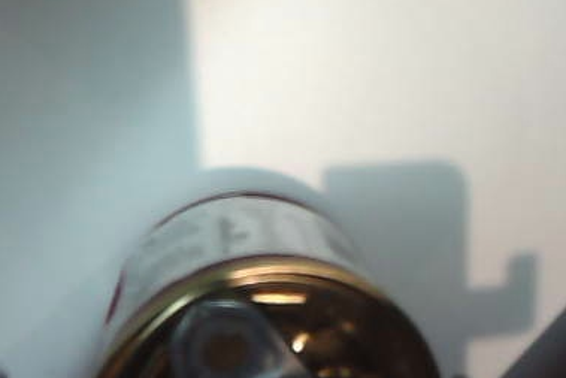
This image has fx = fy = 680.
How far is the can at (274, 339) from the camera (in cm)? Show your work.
Actual span ≈ 4.6 cm
Edge pixels: (108, 339), (423, 339)
Span in pixels = 423 - 108 = 315 px
Distance from the camera = focal length · actual span / span in pixels = 680 · 4.6 / 315 = 9.9 cm
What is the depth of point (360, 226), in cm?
13.7
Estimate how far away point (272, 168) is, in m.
0.131
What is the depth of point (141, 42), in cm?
12.2
